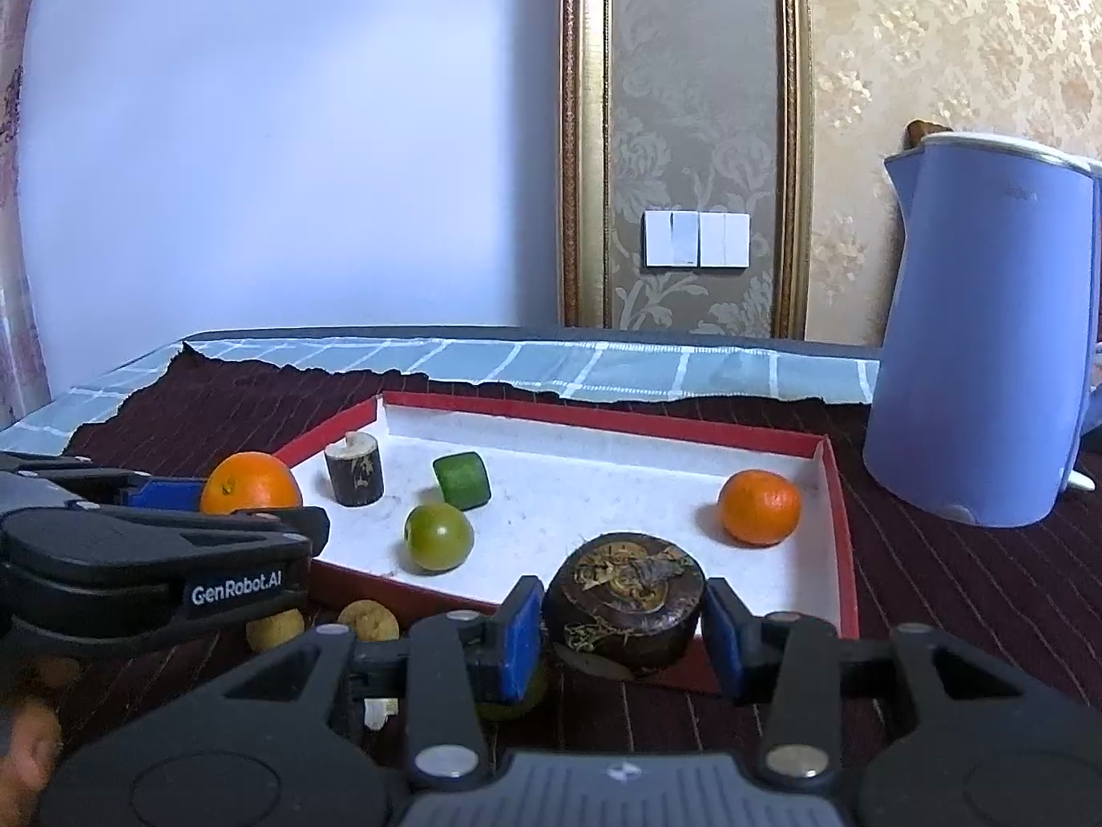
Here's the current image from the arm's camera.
<question>Reply with right or left: which side of the dried crown seen at (626, 602) is the tall blue electric kettle seen at (995, 335) on in the image?</question>
<answer>Right.</answer>
<question>camera-relative depth of the tall blue electric kettle seen at (995, 335) versus the dried crown seen at (626, 602): farther or closer?</question>
<answer>Farther.</answer>
<question>Say whether the dried crown seen at (626, 602) appears up or down from the tall blue electric kettle seen at (995, 335) in the image.</question>
<answer>Down.</answer>
<question>width of the dried crown seen at (626, 602) less than 9 centimetres? Yes or no?</question>
<answer>Yes.</answer>
